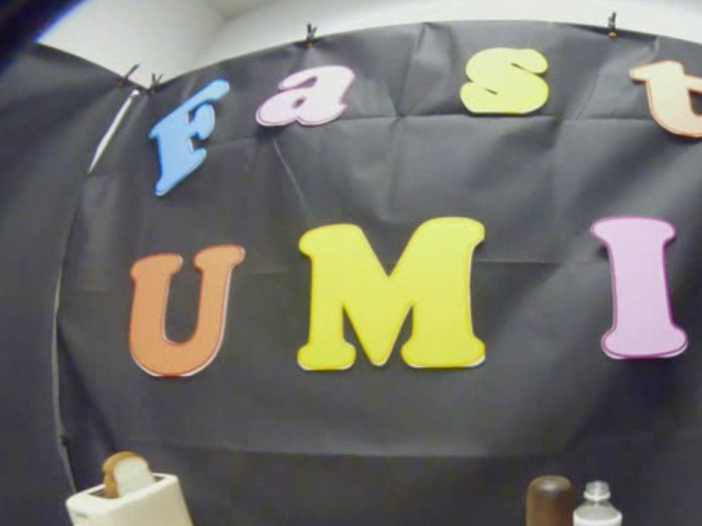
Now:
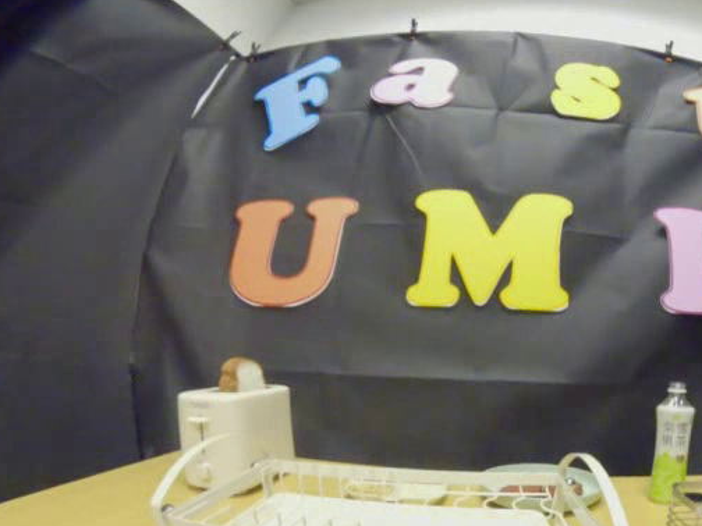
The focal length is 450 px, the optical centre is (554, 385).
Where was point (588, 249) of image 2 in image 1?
[509, 282]
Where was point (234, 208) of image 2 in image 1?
[129, 265]
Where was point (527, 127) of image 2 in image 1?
[431, 133]
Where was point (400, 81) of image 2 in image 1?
[289, 97]
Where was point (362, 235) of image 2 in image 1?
[251, 288]
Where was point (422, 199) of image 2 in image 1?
[307, 239]
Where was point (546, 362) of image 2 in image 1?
[463, 430]
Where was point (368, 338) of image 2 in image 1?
[266, 409]
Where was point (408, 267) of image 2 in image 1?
[298, 324]
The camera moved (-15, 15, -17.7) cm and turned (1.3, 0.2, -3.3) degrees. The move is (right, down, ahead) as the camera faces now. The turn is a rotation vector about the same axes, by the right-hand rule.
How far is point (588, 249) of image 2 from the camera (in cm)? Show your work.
Same point in image 1: (509, 282)
Lens distortion: too large to triangulate
Depth ≈ 95.0 cm
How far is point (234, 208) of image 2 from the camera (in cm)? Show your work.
Same point in image 1: (129, 265)
Lens distortion: too large to triangulate
Depth ≈ 78.9 cm
